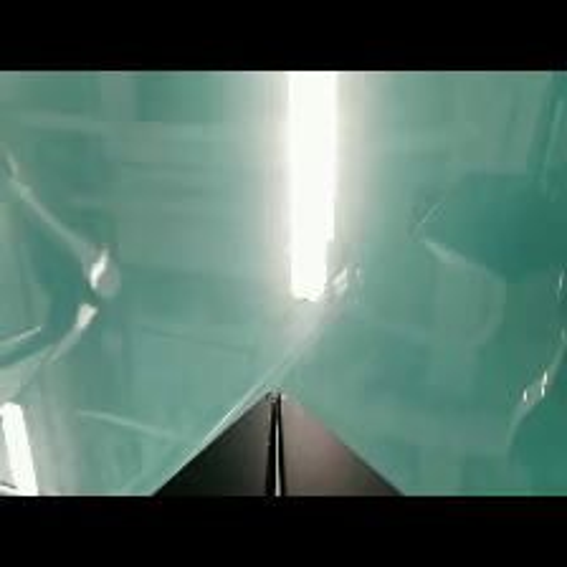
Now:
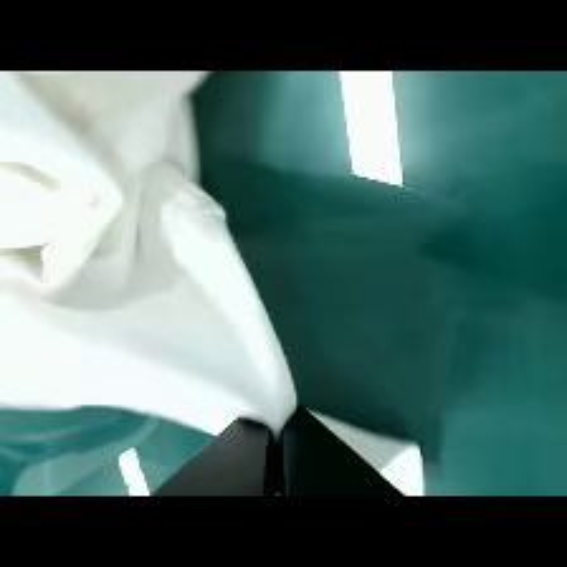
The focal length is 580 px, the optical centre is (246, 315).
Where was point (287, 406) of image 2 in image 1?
moved
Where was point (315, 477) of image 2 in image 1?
on the gripper
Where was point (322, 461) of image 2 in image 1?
on the gripper
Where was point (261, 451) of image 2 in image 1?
on the gripper
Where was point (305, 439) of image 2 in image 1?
on the gripper
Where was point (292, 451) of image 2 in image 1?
on the gripper
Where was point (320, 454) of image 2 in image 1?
on the gripper
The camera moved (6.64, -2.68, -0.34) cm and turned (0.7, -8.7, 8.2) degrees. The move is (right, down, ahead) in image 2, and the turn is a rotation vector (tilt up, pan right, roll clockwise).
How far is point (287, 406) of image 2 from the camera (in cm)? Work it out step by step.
Same point in image 1: it moved, so can't triangulate
Depth ~ 15.0 cm
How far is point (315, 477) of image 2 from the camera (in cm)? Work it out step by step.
Same point in image 1: it moves with the camera, so can't triangulate
Depth ~ 11.4 cm
